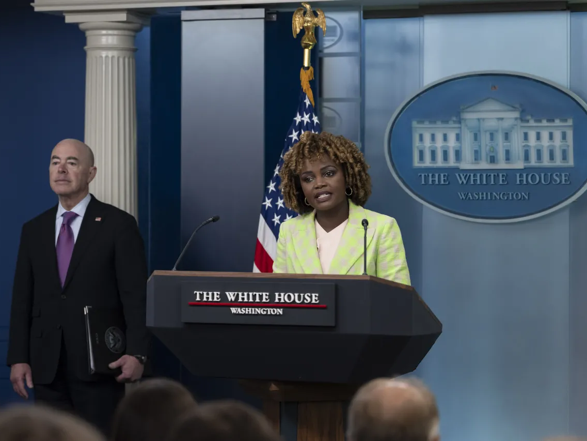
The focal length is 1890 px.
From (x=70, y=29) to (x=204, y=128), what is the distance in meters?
2.19

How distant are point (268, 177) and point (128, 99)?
2.90 ft

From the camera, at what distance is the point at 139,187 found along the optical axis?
11182 millimetres

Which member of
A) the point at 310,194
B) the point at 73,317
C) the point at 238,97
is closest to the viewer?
the point at 310,194

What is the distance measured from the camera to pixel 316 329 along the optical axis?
515cm

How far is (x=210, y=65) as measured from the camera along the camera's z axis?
955 centimetres

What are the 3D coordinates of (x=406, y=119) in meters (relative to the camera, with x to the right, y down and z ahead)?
(0.60, -0.54, 10.05)

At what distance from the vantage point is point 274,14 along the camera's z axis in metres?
9.57

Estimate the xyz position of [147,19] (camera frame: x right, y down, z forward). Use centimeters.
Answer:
(-77, -106, 994)

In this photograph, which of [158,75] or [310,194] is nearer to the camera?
[310,194]

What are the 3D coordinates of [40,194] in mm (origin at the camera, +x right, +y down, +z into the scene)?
(-1533, -156, 11441)

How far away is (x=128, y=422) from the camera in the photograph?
351cm

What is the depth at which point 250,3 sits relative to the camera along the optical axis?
936cm

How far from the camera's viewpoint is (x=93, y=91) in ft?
32.1

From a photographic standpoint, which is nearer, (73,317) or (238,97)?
(73,317)

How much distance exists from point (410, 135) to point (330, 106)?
473 millimetres

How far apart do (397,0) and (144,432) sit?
651cm

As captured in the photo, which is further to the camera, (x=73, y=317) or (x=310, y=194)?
(x=73, y=317)

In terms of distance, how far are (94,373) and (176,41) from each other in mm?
3159

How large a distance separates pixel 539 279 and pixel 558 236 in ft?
0.82

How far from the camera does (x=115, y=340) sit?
7896 mm

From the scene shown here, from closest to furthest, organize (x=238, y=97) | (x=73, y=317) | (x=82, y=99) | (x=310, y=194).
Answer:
(x=310, y=194) → (x=73, y=317) → (x=238, y=97) → (x=82, y=99)

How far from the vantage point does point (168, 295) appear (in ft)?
17.7
